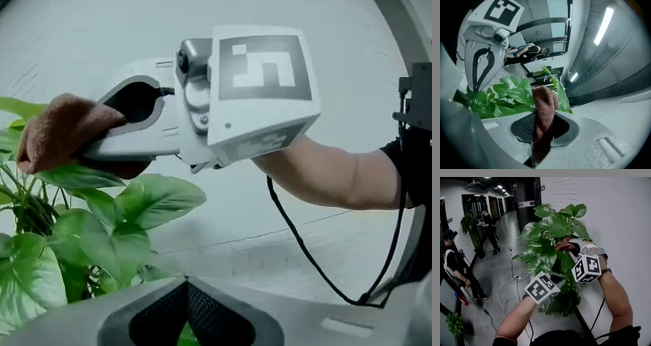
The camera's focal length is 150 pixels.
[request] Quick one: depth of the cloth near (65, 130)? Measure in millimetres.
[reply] roughly 95 millimeters
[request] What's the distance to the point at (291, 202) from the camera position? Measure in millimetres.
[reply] roughly 583 millimeters
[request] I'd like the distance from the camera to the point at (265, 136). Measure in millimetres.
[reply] roughly 115 millimeters
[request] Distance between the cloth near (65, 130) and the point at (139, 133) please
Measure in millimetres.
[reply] roughly 68 millimeters
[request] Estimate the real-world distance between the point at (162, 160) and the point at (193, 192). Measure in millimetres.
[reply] roughly 232 millimeters
